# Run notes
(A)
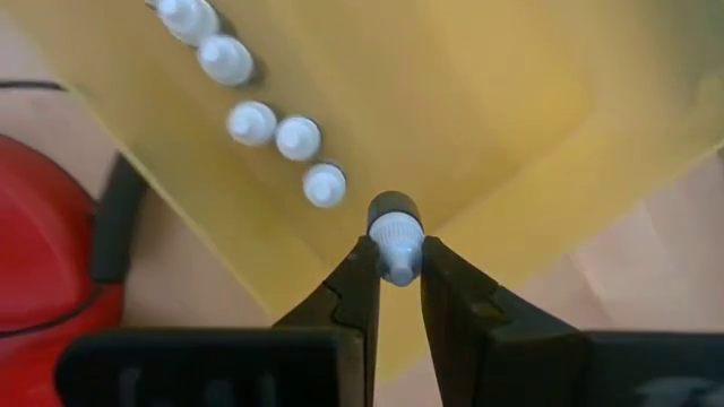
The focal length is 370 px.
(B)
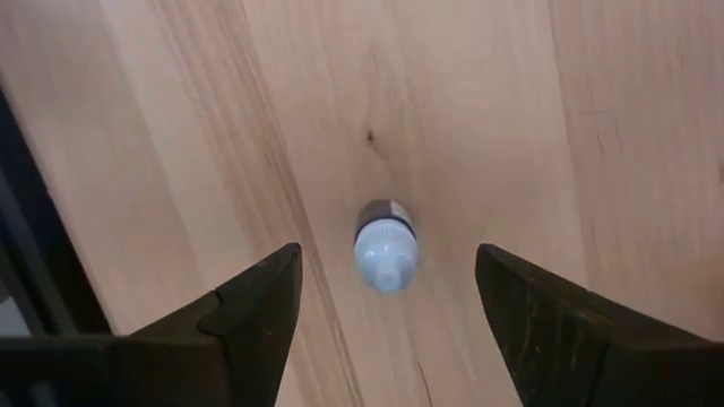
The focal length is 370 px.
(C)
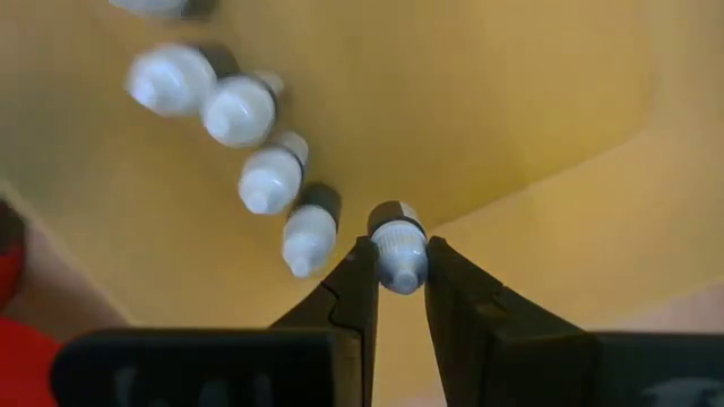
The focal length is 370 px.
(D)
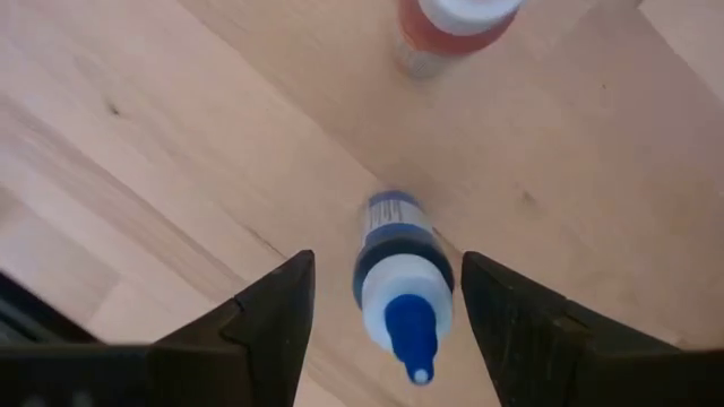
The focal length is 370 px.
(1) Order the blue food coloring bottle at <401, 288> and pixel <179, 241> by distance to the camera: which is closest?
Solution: The blue food coloring bottle at <401, 288>.
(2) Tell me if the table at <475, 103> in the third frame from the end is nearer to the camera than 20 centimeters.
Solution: Yes.
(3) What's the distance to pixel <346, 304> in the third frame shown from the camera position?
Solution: 6.7 centimeters.
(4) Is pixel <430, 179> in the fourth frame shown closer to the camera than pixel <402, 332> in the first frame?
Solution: No.
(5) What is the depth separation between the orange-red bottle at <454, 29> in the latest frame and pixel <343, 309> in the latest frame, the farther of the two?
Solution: 11.7 centimeters.
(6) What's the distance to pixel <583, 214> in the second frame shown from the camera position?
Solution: 12.5 centimeters.
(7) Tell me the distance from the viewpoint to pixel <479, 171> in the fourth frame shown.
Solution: 18.9 centimeters.
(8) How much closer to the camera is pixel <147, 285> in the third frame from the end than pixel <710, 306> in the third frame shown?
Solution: 4.1 centimeters.
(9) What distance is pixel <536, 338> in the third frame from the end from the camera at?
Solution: 7.8 centimeters.
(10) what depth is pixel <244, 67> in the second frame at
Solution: 12.0 centimeters.
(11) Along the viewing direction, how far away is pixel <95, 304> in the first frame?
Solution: 16.6 centimeters.
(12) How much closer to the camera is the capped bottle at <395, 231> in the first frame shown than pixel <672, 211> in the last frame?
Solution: 8.7 centimeters.
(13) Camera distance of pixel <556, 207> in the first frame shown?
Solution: 15.2 centimeters.
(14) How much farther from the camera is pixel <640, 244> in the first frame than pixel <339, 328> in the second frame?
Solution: 6.5 centimeters.
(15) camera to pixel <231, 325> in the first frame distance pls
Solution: 19.7 centimeters.
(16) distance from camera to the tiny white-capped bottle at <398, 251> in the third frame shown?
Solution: 9.6 centimeters.
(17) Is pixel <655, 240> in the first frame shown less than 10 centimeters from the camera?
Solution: No.
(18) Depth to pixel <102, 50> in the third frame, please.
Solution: 12.7 centimeters.
